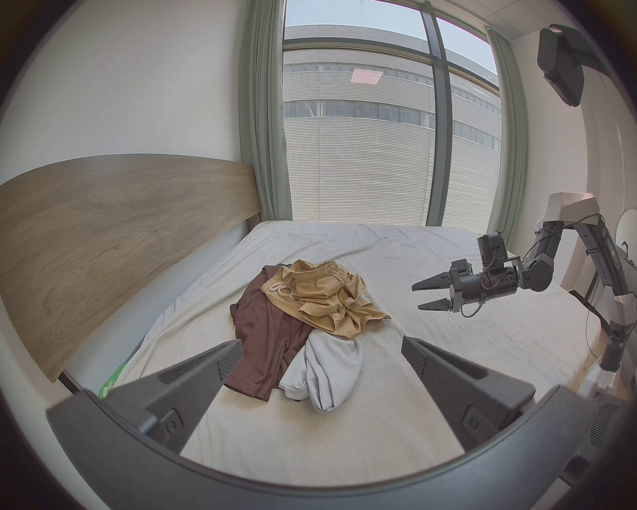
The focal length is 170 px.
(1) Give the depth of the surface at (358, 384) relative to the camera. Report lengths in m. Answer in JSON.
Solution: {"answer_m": 0.281}
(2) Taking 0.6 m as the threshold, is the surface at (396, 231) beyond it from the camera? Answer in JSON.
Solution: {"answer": true}
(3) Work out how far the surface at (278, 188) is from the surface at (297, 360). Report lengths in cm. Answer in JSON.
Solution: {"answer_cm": 124.5}
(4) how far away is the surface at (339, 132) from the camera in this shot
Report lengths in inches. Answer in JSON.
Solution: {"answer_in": 48.4}
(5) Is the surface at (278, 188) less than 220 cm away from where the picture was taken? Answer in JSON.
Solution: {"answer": true}
